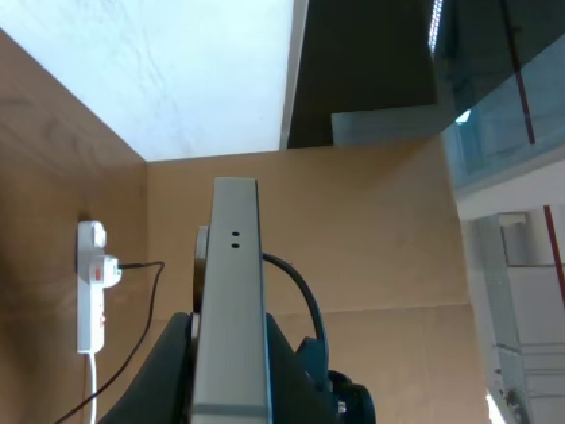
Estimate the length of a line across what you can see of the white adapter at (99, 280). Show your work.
Physical size ≈ 20.6 cm
Edge pixels: (99, 222), (99, 350)
Size in the image = 350 - 222 = 128 px
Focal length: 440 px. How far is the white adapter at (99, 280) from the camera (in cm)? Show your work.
Distance = focal length · physical size / size in the image = 440 · 20.6 / 128 = 70.8 cm
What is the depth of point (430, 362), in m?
0.985
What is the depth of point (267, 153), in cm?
114.6
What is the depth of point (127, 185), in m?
1.012
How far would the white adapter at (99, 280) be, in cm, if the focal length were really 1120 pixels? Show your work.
Distance = focal length · physical size / size in the image = 1120 · 20.6 / 128 = 180.2 cm
